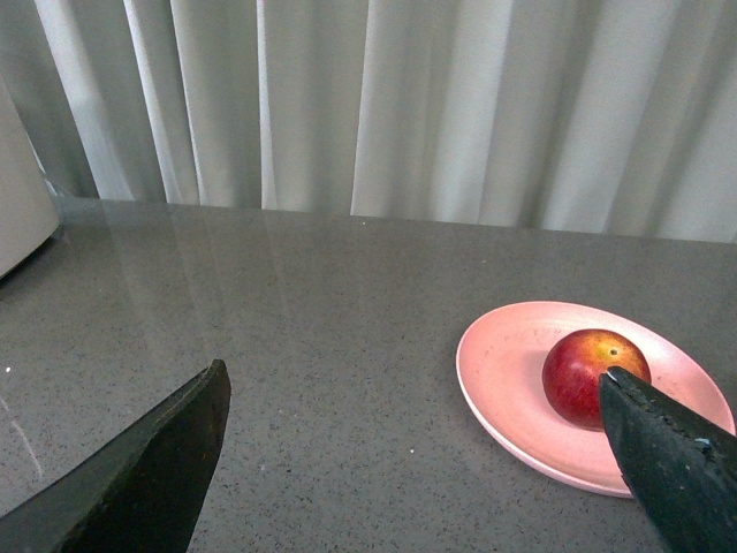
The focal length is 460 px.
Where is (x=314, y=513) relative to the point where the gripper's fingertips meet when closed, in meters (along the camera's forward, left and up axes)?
(0.221, 0.046, -0.141)

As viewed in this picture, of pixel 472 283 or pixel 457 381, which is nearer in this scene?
pixel 457 381

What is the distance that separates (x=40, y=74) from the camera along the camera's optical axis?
71.4 centimetres

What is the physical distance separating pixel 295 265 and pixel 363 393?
0.845 ft

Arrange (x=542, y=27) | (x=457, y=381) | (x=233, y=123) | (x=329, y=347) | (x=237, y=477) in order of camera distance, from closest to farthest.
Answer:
(x=237, y=477) < (x=457, y=381) < (x=329, y=347) < (x=542, y=27) < (x=233, y=123)

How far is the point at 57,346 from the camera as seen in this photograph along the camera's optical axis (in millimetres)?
480

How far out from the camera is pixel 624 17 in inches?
21.86

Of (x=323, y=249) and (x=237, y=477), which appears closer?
(x=237, y=477)

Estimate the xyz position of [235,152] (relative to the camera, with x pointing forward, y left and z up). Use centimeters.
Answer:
(74.0, 21.3, 21.1)

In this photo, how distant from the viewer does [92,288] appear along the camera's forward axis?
1.895 ft

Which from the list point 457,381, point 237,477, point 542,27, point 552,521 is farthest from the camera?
point 542,27

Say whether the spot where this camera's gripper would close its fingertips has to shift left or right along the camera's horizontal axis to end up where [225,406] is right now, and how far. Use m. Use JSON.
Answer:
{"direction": "left", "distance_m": 0.040}

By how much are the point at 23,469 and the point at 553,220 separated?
0.71 m

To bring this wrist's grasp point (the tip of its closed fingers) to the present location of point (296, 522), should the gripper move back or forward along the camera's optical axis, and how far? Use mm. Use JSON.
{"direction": "forward", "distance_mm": 215}

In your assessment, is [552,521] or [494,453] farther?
[494,453]

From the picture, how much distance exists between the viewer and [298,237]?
70.1 centimetres

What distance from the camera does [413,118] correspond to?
66.3 centimetres

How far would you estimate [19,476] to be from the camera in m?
0.35

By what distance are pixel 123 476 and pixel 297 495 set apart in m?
0.30

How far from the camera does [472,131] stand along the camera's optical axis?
64.7 centimetres

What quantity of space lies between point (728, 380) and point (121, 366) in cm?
59.3

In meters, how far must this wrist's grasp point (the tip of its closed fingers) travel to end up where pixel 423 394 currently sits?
0.33

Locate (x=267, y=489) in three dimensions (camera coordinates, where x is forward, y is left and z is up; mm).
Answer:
(338, 74, -152)

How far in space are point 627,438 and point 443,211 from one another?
26.17 inches

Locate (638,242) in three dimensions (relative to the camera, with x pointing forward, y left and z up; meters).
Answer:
(0.693, -0.412, 0.062)

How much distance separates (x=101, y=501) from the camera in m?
0.06

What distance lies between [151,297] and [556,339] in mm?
471
